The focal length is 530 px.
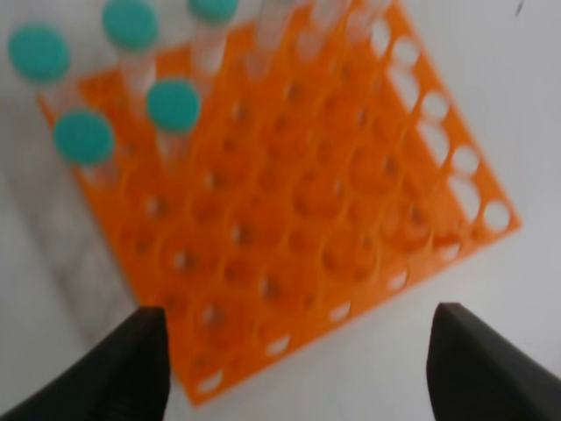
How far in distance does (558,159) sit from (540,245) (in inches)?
2.61

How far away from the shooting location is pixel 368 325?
1.106 ft

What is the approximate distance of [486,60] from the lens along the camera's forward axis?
0.40 metres

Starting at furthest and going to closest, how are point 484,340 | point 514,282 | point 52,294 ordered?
1. point 514,282
2. point 52,294
3. point 484,340

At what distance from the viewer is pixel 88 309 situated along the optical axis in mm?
311

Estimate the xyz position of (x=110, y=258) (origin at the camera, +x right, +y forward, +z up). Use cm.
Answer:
(-10.1, 31.8, -3.0)

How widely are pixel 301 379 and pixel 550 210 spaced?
210mm

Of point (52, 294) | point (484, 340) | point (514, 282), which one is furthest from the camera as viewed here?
point (514, 282)

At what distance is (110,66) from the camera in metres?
0.35

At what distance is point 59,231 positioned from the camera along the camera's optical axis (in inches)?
12.50

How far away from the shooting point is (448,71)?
0.39m

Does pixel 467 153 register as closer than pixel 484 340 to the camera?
No

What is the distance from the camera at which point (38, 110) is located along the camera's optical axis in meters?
0.33

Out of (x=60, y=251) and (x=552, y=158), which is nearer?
(x=60, y=251)

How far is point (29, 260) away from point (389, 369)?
0.23m

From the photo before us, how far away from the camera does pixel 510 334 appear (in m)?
0.35

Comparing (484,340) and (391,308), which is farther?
(391,308)

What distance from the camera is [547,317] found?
35.9cm

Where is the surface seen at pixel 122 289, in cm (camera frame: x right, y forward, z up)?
(-9.3, 31.6, -4.9)

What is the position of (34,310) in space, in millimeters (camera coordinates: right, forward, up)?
(-139, 306, -58)

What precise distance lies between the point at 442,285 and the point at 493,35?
0.19 meters

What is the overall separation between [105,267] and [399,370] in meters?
0.19
